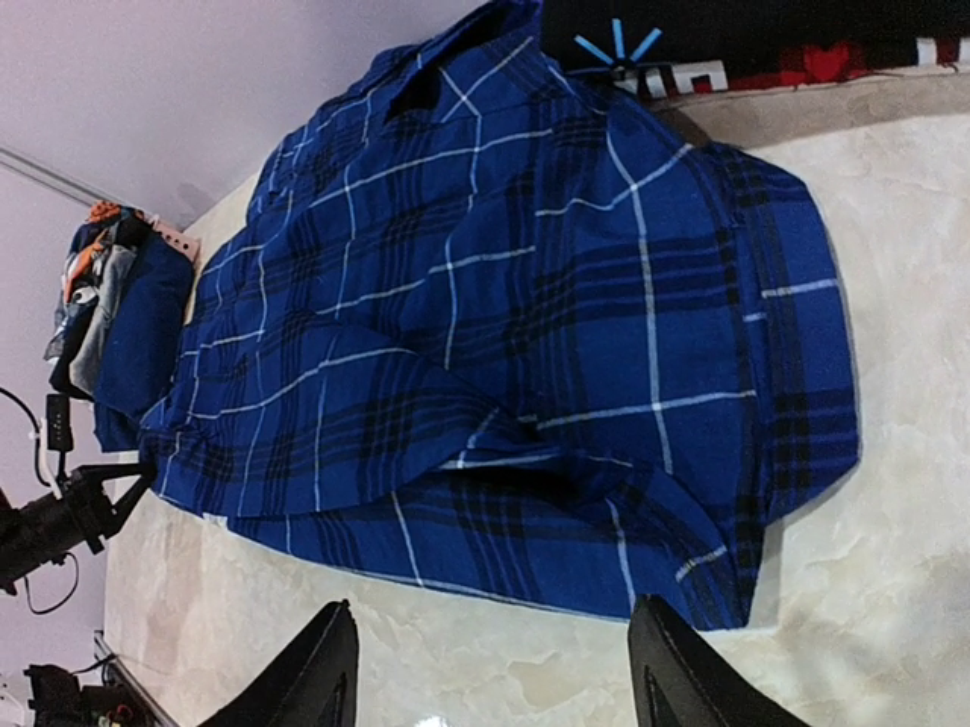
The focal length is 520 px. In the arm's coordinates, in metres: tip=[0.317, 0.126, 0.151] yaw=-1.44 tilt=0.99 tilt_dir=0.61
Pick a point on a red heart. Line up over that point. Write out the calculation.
Red heart: at (826, 62)
Going straight down, the gripper lands at: (681, 583)
Gap right in the picture ~ 0.133 m
Gap up in the picture ~ 0.216 m
Picture right, in the arm's axes = (cos(yaw), sin(yaw)) = (cos(-1.44), sin(-1.44)) = (0.130, -0.991)
Picture up, in the arm's axes = (-sin(yaw), cos(yaw)) = (0.991, 0.130)
Move = gap right * picture right + gap up * picture up = 0.133 * (0.130, -0.991) + 0.216 * (0.991, 0.130) = (0.231, -0.104) m
New position = tip + move = (0.317, 0.126) + (0.231, -0.104) = (0.548, 0.022) m
Distance to move = sqrt(0.231**2 + (-0.104)**2) = 0.253 m
Already lined up (within 0.02 m)? 0.253 >= 0.02, so no
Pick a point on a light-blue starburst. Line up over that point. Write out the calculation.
Light-blue starburst: at (617, 46)
Going straight down, the gripper lands at: (681, 583)
Gap right in the picture ~ 0.038 m (as if seen from straight overhead; perspective puts the point's pixel left of the landing spot)
Gap up in the picture ~ 0.220 m
Picture right, in the arm's axes = (cos(yaw), sin(yaw)) = (cos(-1.44), sin(-1.44)) = (0.130, -0.991)
Picture up, in the arm's axes = (-sin(yaw), cos(yaw)) = (0.991, 0.130)
Move = gap right * picture right + gap up * picture up = 0.038 * (0.130, -0.991) + 0.220 * (0.991, 0.130) = (0.223, -0.009) m
New position = tip + move = (0.317, 0.126) + (0.223, -0.009) = (0.540, 0.117) m
Distance to move = sqrt(0.223**2 + (-0.009)**2) = 0.223 m
Already lined up (within 0.02 m)? 0.223 >= 0.02, so no
